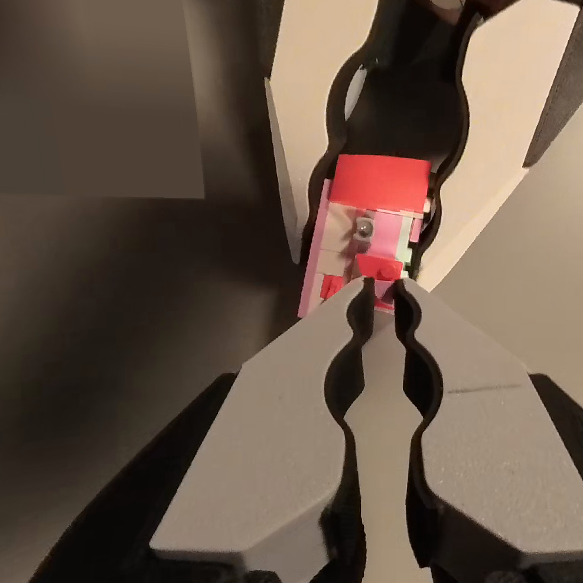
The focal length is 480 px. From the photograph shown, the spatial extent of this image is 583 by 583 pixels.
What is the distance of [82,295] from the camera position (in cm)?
20.6

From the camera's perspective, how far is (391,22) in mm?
140

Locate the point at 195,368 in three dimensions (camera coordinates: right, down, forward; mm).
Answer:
(-33, 30, 192)

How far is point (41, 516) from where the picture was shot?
193mm

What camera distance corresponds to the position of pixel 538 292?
17.1 cm

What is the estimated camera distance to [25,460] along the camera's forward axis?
0.198 m

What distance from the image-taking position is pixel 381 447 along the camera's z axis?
0.566 feet

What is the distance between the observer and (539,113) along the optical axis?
0.405 feet

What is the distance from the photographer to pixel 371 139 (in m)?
0.194

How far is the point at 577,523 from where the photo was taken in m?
0.058

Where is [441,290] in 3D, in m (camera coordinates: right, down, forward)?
(0.060, 0.000, 0.178)

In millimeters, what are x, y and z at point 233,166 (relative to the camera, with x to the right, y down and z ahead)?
(-19, -49, 204)
